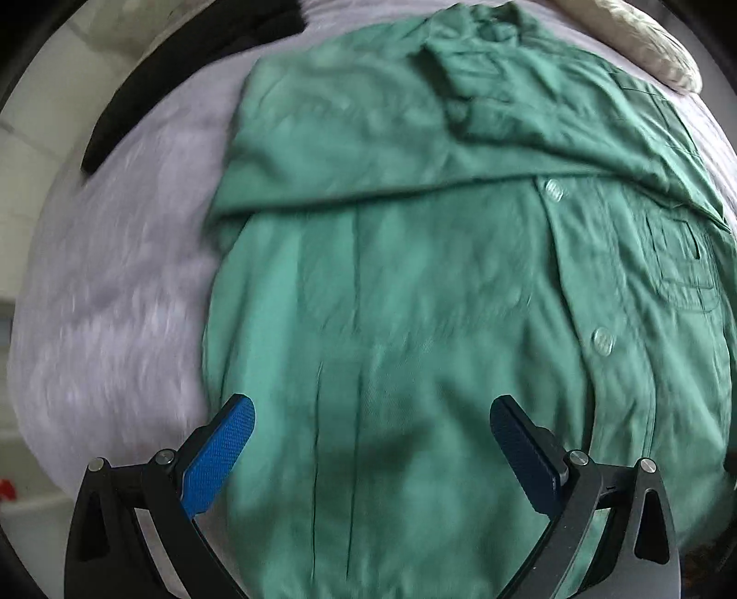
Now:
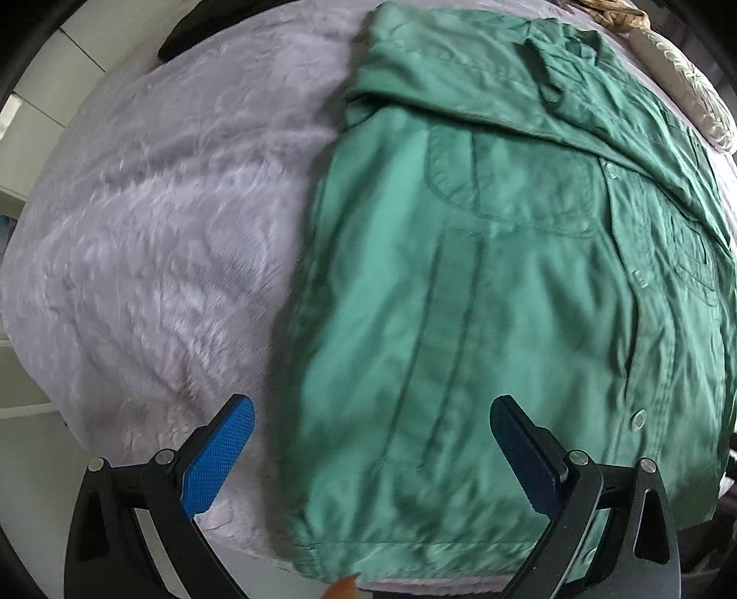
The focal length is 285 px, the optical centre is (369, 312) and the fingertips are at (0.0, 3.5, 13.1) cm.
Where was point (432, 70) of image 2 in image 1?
[303, 142]
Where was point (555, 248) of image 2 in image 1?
[464, 353]
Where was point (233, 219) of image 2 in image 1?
[155, 376]
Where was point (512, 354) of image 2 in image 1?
[414, 487]
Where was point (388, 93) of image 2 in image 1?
[247, 204]
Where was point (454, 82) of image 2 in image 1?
[329, 147]
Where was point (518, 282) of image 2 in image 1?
[410, 419]
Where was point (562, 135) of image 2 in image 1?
[476, 169]
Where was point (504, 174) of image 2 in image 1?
[396, 261]
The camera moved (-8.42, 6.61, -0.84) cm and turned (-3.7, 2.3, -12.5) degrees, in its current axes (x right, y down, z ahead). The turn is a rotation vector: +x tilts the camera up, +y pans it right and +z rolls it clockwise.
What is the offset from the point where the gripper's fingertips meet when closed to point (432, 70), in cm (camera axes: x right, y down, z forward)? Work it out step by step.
Match in image 1: (303, 142)
Lens distortion: too large to triangulate
Depth by eye ~ 17.8 cm
Right of the camera ~ 5.5 cm
Down from the camera ~ -21.2 cm
Offset = (right, down, depth) - fingertips = (5.5, -21.2, 17.8) - (0.0, 3.5, 13.1) = (5.5, -24.7, 4.7) cm
Between the fingers? no
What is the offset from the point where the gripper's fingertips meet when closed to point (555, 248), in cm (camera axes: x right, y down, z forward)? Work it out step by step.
Match in image 1: (464, 353)
Lens distortion: too large to triangulate
Depth by eye ~ 16.2 cm
Right of the camera ~ 12.7 cm
Down from the camera ~ -4.4 cm
Offset = (right, down, depth) - fingertips = (12.7, -4.4, 16.2) - (0.0, 3.5, 13.1) = (12.7, -7.9, 3.1) cm
Between the fingers? no
